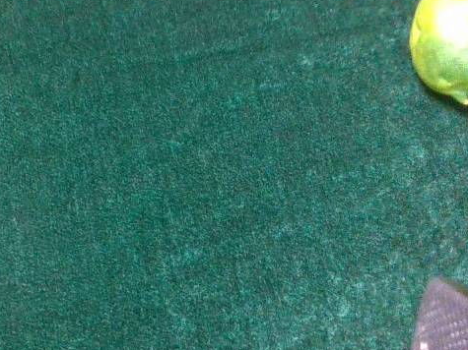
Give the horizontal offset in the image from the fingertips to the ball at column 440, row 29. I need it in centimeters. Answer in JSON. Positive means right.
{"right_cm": 17.7}

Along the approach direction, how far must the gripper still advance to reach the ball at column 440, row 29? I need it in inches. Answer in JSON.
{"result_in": 11.4}

